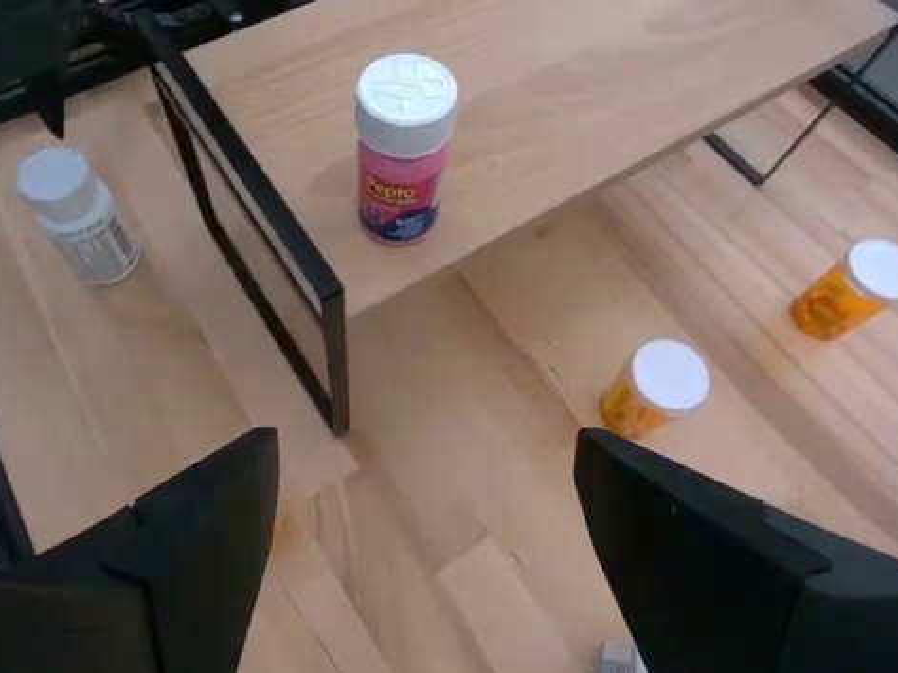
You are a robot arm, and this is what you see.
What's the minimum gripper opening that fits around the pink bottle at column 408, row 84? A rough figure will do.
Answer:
about 3 centimeters
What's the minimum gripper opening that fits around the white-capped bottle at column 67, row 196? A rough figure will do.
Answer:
about 4 centimeters
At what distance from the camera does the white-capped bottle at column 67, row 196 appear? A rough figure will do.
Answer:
about 37 centimeters
